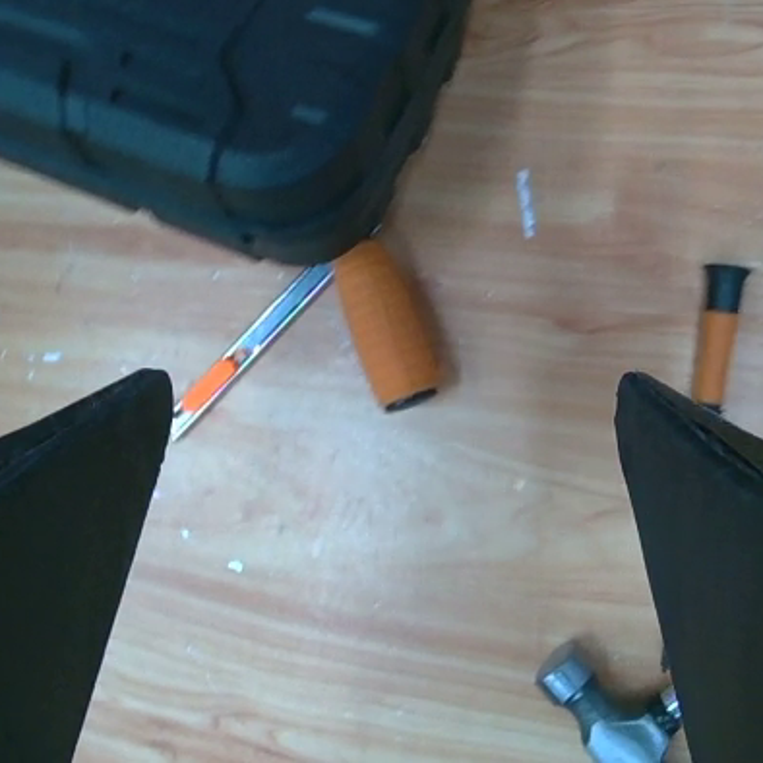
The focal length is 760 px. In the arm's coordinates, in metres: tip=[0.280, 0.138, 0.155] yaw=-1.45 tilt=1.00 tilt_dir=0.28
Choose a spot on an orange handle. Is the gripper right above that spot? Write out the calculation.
Orange handle: at (392, 335)
Where the gripper would land: (493, 387)
Error right in the image ~ -0.033 m
Error up in the image ~ 0.019 m
Image right, in the arm's axes = (cos(yaw), sin(yaw)) = (cos(-1.45), sin(-1.45)) = (0.121, -0.993)
Image up, in the arm's axes = (-sin(yaw), cos(yaw)) = (0.993, 0.121)
Move = error right * image right + error up * image up = -0.033 * (0.121, -0.993) + 0.019 * (0.993, 0.121) = (0.015, 0.035) m
Goal = tip + move = (0.280, 0.138) + (0.015, 0.035) = (0.295, 0.173) m
Distance to move = sqrt(0.015**2 + 0.035**2) = 0.038 m
Lined up (within 0.02 m)? 0.038 >= 0.02, so no
